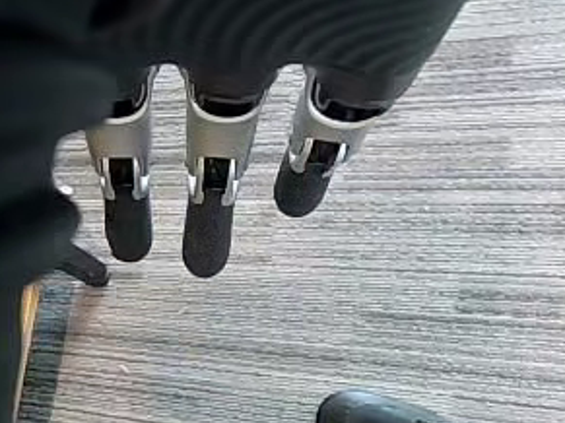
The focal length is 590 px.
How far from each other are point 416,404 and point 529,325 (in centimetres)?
11.8

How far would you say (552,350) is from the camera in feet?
1.79

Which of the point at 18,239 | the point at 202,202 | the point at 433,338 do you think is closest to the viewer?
the point at 18,239

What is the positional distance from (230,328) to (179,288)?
72 mm

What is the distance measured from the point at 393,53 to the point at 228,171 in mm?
66

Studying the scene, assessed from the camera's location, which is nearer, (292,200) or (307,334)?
(292,200)

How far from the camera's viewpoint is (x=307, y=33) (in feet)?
0.26

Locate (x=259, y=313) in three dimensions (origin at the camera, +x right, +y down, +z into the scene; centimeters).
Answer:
(-2.3, 10.4, 59.5)

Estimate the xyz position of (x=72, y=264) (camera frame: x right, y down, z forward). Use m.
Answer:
(-0.216, 0.054, 0.582)

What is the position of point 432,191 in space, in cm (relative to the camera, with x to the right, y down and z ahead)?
(14.0, -1.7, 61.1)

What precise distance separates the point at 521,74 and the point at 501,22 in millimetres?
61

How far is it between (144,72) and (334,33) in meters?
0.03

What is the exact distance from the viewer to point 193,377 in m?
0.58

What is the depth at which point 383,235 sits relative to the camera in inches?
23.73

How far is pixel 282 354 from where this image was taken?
0.58 m

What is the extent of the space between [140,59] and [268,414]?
1.745 ft

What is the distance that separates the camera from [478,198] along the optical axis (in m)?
0.60

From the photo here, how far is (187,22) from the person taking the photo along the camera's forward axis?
0.07 m

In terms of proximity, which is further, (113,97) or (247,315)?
(247,315)

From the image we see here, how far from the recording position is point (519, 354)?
1.802 ft

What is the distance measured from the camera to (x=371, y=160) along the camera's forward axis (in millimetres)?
631

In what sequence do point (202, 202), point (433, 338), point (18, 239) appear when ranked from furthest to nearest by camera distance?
point (433, 338) > point (202, 202) > point (18, 239)

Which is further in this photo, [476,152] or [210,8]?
[476,152]
